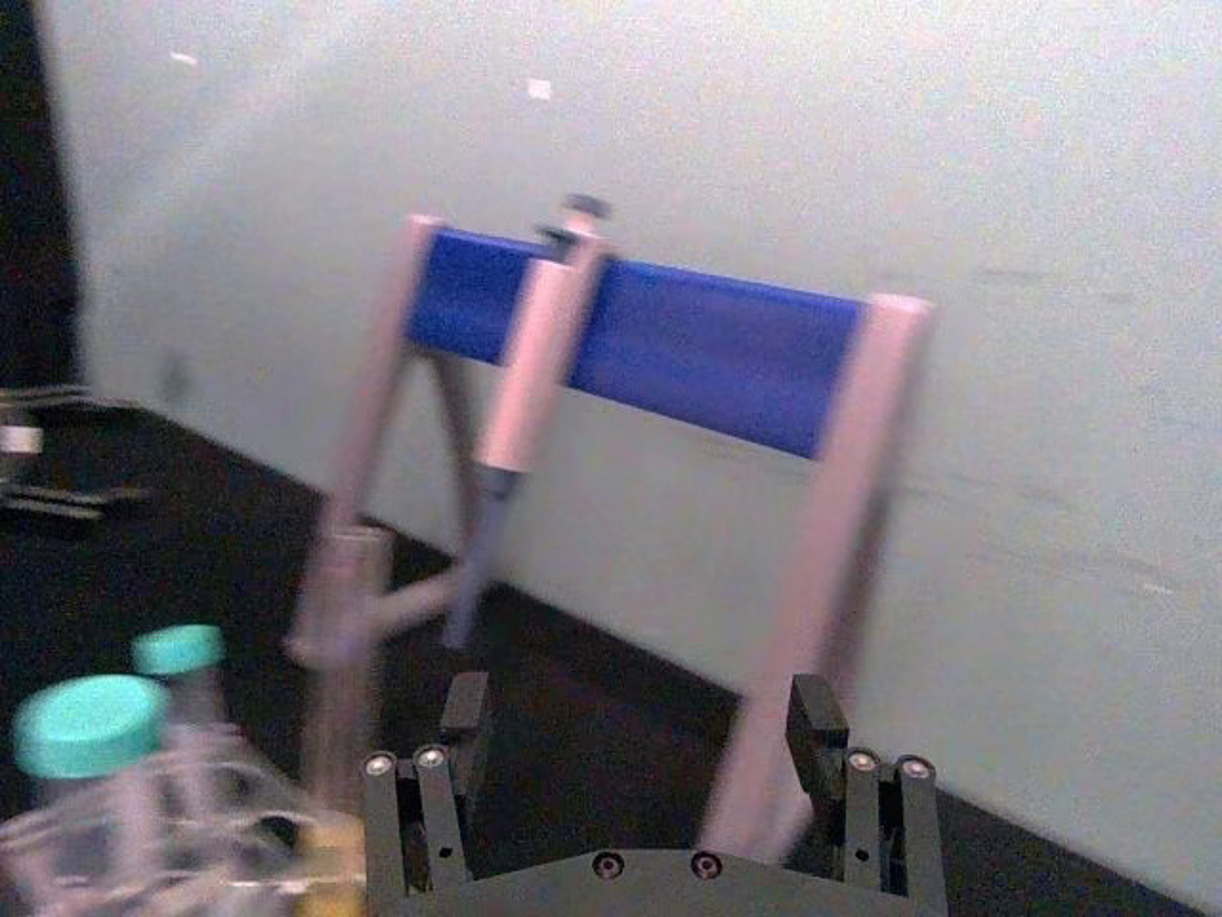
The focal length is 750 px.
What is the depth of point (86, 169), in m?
0.82
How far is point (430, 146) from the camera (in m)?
0.56
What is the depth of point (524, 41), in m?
0.50
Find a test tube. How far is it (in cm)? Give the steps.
Position in the image: (180, 658)
Edge pixels: (177, 627), (181, 793)
Apparent span = sqrt((181 - 177)**2 + (793 - 627)**2) = 166 px
Actual span ~ 6.2 cm
Depth = focal length * actual span / apparent span = 750 * 6.2 / 166 = 28.0 cm
